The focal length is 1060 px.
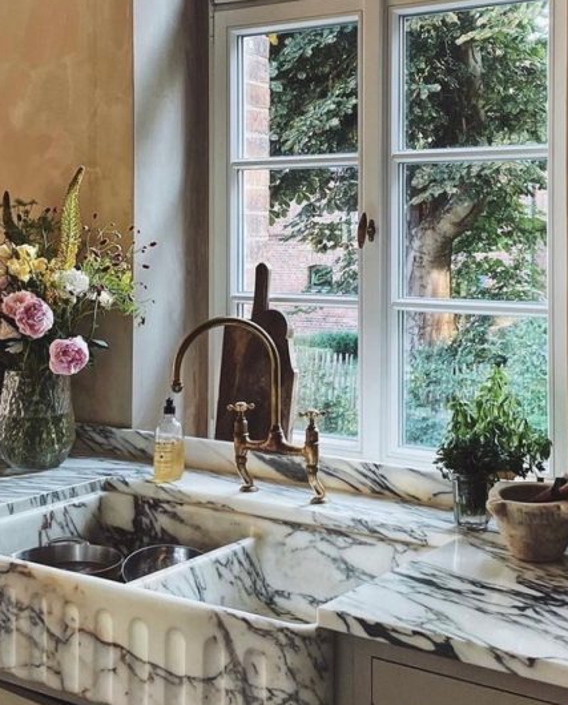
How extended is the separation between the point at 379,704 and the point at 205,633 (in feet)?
0.95

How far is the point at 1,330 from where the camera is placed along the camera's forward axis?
2.47 metres

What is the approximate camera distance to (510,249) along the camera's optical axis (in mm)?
2286

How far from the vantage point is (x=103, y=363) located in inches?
108

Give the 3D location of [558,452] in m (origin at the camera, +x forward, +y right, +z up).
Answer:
(2.19, 0.57, -0.21)

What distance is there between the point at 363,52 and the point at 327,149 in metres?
0.25

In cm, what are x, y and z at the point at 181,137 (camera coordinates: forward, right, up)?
(273, -27, 56)

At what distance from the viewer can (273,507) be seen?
2.18 meters

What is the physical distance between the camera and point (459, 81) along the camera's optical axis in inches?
91.0

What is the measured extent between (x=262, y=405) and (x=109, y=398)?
446mm

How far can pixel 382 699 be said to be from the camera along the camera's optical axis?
1.55 meters

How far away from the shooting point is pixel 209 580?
2031 millimetres

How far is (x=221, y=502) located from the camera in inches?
88.7

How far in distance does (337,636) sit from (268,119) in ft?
4.85

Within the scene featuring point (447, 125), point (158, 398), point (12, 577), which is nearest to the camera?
point (12, 577)

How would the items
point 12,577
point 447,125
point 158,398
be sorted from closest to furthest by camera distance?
point 12,577
point 447,125
point 158,398

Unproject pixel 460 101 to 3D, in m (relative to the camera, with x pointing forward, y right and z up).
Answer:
(2.31, 0.40, 0.56)

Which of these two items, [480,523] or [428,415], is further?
[428,415]

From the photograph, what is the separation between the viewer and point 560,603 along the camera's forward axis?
1606mm

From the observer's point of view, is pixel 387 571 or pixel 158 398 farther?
pixel 158 398

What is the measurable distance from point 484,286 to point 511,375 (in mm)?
205

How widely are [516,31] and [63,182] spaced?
4.06 feet
